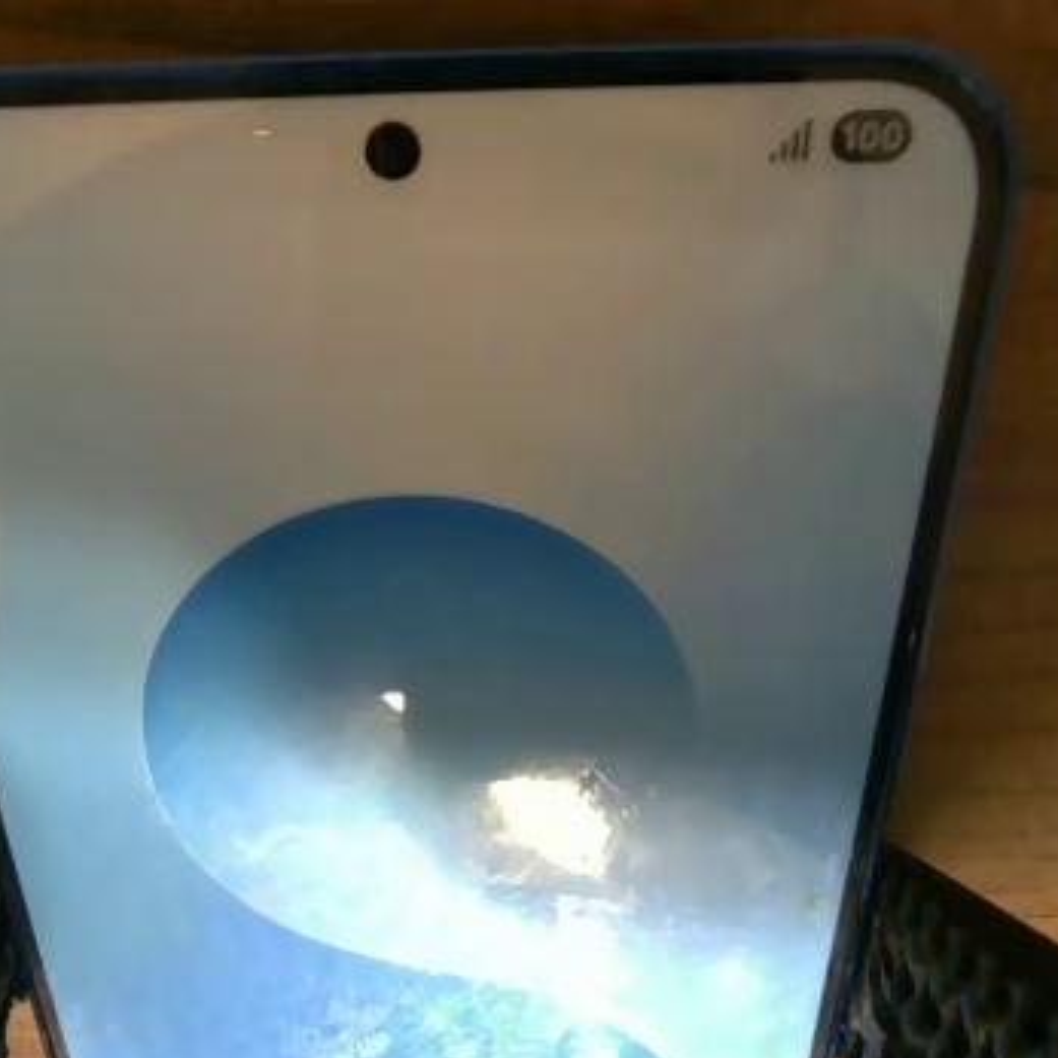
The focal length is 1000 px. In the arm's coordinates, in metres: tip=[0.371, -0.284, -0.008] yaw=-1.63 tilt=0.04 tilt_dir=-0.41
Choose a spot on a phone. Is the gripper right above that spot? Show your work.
Phone: at (397, 611)
Spot straight below the gripper: (420, 900)
Gap right in the picture ≈ -0.002 m
Gap up in the picture ≈ 0.035 m
Picture right, in the arm's axes = (cos(yaw), sin(yaw)) = (cos(-1.63), sin(-1.63)) = (-0.059, -0.998)
Picture up, in the arm's axes = (-sin(yaw), cos(yaw)) = (0.998, -0.059)
Move = gap right × picture right + gap up × picture up = -0.002 × (-0.059, -0.998) + 0.035 × (0.998, -0.059) = (0.035, 0.000) m
Target = tip + move = (0.371, -0.284) + (0.035, 0.000) = (0.406, -0.284) m
Distance to move = √(0.035² + 0.000²) = 0.035 m
Lined up (within 0.02 m)? 0.035 ≥ 0.02, so no
